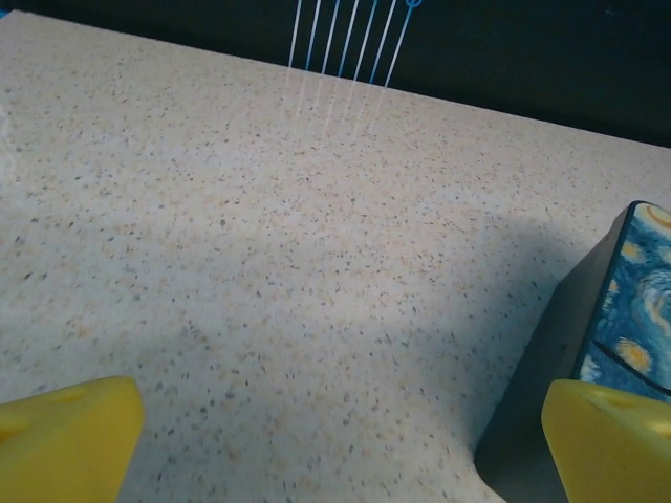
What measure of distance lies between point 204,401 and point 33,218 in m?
0.144

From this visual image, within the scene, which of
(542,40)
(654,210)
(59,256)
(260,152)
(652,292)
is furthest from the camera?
(542,40)

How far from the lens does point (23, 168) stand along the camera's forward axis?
244 mm

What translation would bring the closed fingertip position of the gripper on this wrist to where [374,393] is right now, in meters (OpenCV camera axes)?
(0.018, 0.035, 0.104)

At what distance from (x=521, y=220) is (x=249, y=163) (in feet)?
0.721

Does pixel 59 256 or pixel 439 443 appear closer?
pixel 439 443

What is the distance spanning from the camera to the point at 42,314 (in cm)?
18.5

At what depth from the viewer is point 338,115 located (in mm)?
379

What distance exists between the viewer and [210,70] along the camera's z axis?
0.382 m

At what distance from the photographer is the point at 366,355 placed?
0.689ft

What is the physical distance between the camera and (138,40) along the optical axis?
0.392 m

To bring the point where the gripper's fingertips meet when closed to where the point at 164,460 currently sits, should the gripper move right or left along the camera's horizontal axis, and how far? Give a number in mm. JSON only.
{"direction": "left", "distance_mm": 68}

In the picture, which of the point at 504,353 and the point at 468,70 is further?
the point at 468,70

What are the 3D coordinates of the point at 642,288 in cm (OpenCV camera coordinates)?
(13.4, 1.7, 17.7)

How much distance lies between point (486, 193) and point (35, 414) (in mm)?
338

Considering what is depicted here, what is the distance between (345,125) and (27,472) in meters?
0.346

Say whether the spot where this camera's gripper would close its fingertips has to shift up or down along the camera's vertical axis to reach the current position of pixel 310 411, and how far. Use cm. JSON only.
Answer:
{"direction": "down", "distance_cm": 3.8}

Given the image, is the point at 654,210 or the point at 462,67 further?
the point at 462,67

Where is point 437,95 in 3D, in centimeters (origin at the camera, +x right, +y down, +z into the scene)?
(12.2, -18.5, 48.4)

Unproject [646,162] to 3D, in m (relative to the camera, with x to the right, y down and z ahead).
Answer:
(0.366, -0.104, 0.475)

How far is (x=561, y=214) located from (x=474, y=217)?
9.5 cm

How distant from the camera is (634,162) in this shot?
1.533 ft

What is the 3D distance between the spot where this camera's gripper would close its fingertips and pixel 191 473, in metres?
0.099

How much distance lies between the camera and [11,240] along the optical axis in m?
0.208

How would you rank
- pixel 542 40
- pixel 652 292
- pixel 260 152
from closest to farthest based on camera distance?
pixel 652 292 → pixel 260 152 → pixel 542 40

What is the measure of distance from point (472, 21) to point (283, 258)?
356 mm

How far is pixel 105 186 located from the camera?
250 millimetres
